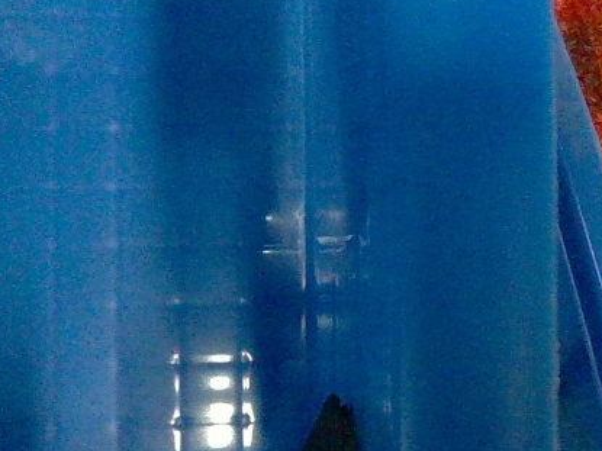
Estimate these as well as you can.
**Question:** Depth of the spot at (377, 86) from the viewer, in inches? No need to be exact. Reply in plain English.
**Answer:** The camera is 3 inches from the spot at (377, 86).

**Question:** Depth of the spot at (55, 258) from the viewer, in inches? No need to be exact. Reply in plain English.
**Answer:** The camera is 9 inches from the spot at (55, 258).

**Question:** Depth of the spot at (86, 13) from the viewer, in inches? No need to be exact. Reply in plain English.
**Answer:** The camera is 9 inches from the spot at (86, 13).

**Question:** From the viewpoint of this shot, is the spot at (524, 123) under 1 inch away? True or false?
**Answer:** false

